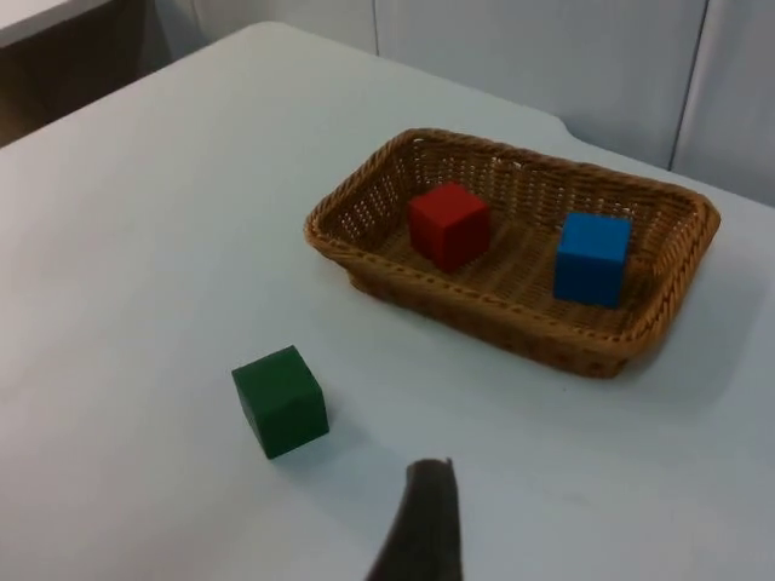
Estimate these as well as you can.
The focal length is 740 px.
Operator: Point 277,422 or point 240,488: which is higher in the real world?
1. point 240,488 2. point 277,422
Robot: 2. point 277,422
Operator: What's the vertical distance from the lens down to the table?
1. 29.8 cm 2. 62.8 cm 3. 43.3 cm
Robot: 3. 43.3 cm
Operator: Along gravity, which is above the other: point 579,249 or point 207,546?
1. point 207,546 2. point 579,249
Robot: 2. point 579,249
